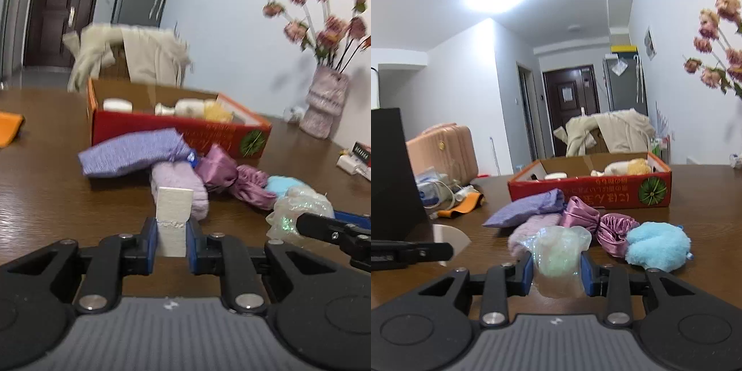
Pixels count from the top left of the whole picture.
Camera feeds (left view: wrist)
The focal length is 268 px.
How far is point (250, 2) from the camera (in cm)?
129.5
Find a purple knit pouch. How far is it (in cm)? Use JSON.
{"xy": [134, 152], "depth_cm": 33.1}
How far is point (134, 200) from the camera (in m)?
0.32
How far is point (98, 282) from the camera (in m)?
0.07
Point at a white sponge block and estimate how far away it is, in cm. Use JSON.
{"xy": [173, 213], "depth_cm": 14.8}
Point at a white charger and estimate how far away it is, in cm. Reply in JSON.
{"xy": [353, 164], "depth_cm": 56.0}
